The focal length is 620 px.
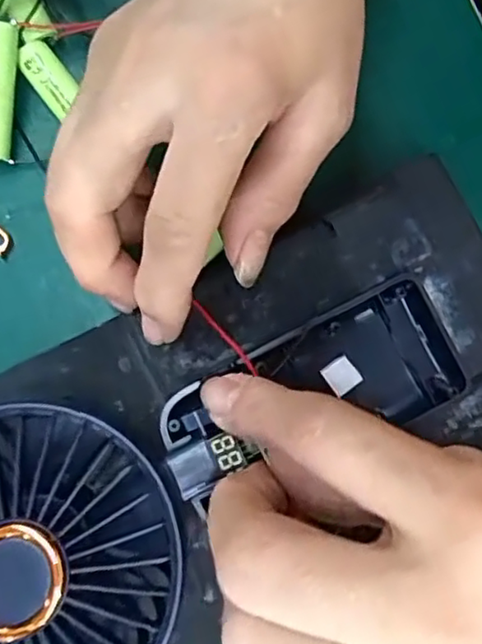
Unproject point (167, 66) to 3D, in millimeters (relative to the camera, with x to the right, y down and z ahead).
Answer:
(-20, -68, 157)

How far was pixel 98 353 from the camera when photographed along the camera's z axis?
22.7 cm

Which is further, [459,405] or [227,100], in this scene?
[459,405]

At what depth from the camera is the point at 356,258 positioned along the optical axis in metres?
0.209

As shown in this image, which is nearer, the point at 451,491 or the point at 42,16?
the point at 451,491

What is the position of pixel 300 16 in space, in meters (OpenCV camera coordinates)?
(0.016, -0.086, 0.163)

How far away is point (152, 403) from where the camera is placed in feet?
0.748

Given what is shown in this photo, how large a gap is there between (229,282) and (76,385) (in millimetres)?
65

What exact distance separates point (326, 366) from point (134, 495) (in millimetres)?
73

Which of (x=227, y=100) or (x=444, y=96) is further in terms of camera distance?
(x=444, y=96)

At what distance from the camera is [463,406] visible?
208 mm

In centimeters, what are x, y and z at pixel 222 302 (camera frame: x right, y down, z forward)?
(-0.6, -0.8, 20.7)

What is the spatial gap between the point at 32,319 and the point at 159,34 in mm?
119

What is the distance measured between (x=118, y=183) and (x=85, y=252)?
24 millimetres

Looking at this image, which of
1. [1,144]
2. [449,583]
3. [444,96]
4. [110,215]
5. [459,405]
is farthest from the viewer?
[444,96]

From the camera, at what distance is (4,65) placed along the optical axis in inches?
9.04

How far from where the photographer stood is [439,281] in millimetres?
220

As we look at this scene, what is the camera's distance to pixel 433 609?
0.134 meters

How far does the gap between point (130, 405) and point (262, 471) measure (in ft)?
0.202

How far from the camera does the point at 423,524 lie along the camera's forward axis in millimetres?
141

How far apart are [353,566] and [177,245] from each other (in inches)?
3.45

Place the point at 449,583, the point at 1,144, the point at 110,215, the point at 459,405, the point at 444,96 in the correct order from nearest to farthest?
1. the point at 449,583
2. the point at 110,215
3. the point at 459,405
4. the point at 1,144
5. the point at 444,96

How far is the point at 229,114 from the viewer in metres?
0.156
